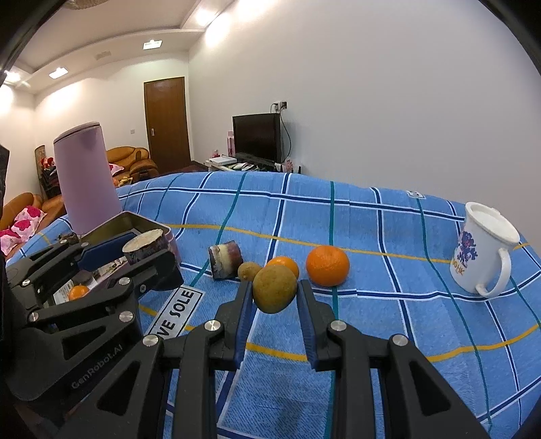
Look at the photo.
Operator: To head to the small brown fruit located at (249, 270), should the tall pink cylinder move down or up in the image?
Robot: down
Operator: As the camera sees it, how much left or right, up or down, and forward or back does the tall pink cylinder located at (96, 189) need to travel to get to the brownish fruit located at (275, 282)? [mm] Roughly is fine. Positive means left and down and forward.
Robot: -347, +112, -183
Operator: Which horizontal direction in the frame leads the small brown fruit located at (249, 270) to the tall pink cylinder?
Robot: left
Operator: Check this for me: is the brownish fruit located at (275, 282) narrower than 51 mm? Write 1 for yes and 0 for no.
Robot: 1
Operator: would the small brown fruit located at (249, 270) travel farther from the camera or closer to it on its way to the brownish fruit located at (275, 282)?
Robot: closer
